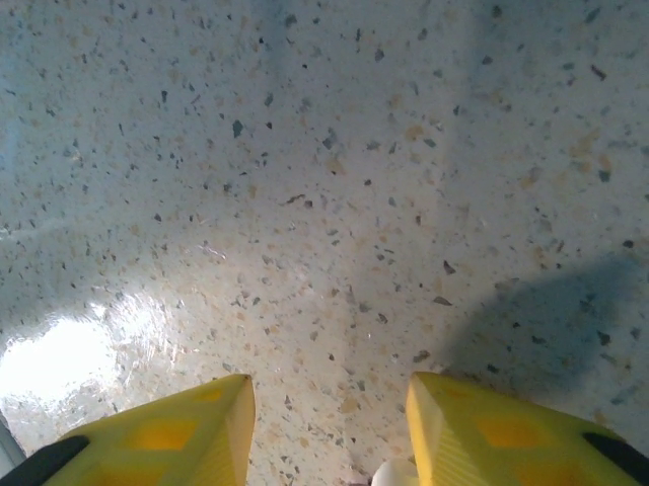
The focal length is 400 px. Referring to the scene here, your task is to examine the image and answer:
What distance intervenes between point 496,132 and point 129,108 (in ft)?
0.343

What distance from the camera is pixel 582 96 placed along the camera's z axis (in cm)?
7.0

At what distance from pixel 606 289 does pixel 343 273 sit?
53 millimetres

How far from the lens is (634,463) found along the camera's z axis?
5.5 cm

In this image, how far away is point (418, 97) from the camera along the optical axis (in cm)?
8.2

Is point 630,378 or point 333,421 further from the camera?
point 333,421

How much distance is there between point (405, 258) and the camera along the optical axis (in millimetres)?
89

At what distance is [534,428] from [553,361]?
0.019m

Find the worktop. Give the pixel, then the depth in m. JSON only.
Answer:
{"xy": [325, 203], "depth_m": 0.096}

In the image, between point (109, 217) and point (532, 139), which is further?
point (109, 217)

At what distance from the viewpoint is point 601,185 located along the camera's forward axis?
71 mm

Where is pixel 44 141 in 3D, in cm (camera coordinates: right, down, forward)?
(-10.1, -3.8, 14.1)

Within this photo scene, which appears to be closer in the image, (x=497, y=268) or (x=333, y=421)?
(x=497, y=268)

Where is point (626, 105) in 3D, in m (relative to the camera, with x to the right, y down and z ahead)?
(0.052, -0.024, 0.067)

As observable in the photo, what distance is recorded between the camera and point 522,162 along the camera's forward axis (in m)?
0.076

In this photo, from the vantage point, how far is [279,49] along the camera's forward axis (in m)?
0.095

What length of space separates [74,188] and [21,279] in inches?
2.22

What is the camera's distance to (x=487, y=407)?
0.072 metres
